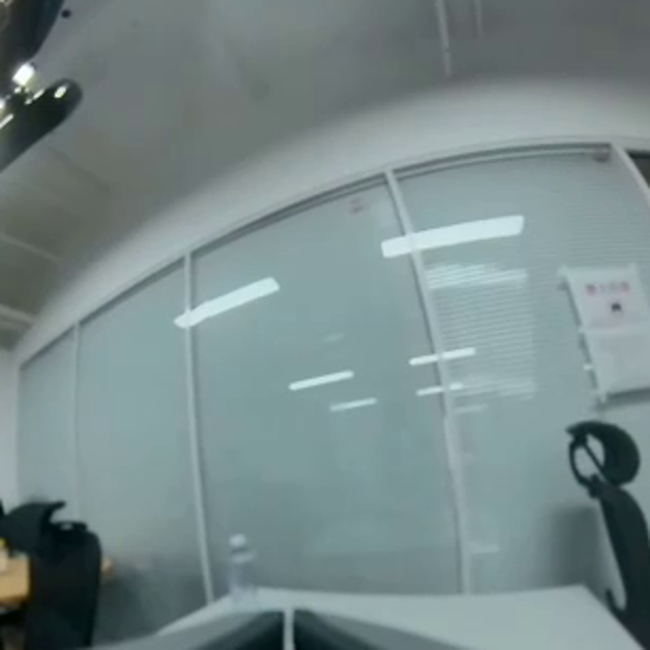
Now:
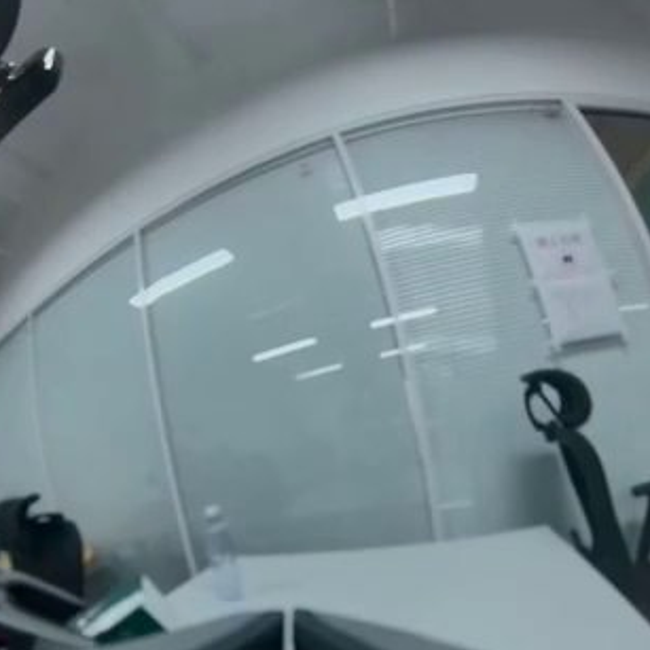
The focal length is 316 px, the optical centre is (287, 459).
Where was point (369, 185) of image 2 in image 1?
[419, 223]
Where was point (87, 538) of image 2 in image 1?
[107, 549]
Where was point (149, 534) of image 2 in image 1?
[168, 550]
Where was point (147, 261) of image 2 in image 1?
[195, 283]
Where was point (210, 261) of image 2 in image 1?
[257, 288]
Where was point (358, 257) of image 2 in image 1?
[405, 294]
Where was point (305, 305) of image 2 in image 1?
[348, 339]
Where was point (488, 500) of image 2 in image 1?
[520, 552]
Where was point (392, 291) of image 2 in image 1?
[437, 330]
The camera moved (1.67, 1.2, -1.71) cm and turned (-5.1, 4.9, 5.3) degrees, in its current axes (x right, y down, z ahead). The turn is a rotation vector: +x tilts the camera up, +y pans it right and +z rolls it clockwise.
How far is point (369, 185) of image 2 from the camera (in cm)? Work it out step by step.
Match in image 1: (419, 223)
Lens distortion: too large to triangulate
Depth ≈ 100.8 cm
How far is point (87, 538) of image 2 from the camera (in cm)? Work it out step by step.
Match in image 1: (107, 549)
Lens distortion: too large to triangulate
Depth ≈ 172.5 cm
